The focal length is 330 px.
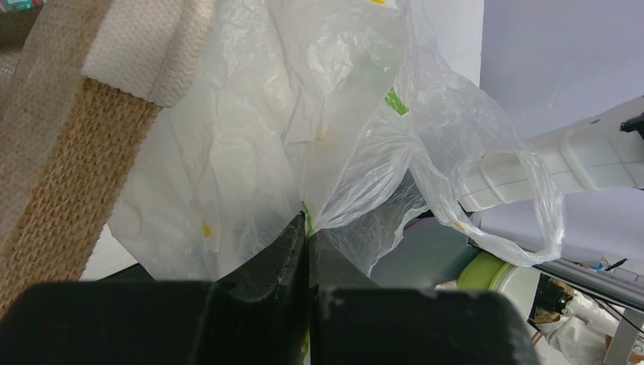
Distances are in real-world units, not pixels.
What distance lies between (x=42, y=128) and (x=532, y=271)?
96.6cm

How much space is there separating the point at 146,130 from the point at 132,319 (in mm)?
84

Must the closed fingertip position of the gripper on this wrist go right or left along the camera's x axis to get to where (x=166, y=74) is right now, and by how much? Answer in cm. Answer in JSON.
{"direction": "left", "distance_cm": 4.2}

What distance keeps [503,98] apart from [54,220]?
0.73 m

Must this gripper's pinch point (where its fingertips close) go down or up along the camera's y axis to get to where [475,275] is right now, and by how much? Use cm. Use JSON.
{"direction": "down", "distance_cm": 17.8}

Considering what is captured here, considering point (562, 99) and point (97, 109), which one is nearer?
point (97, 109)

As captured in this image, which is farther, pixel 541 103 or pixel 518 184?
pixel 541 103

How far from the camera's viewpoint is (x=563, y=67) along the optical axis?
0.55 m

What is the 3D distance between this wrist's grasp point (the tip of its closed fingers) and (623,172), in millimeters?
255

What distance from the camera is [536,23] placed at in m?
0.56

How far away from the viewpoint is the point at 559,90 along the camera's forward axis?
22.23 inches

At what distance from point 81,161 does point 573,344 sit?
165.3 centimetres

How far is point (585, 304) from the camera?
1154mm

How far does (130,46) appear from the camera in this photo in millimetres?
103

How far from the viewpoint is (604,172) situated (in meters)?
0.26

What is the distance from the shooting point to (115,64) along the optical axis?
103 mm

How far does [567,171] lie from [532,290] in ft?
2.45

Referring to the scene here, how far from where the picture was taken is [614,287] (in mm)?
596

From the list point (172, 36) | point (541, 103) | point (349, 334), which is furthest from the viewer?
point (541, 103)

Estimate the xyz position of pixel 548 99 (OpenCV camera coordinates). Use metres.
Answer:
(0.410, -0.155, 0.584)

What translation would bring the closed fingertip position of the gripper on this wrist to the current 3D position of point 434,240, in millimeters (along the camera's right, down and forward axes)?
(241, 94, 526)

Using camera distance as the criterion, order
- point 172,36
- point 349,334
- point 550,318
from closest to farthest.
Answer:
point 349,334 → point 172,36 → point 550,318

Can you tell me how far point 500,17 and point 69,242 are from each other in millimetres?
717

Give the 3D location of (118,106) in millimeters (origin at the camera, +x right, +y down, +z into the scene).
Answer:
(-64, -25, 103)

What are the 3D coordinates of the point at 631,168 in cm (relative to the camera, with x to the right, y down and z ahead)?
(22.9, -1.3, 23.9)

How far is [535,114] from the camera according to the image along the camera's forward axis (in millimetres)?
608

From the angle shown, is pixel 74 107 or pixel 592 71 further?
pixel 592 71
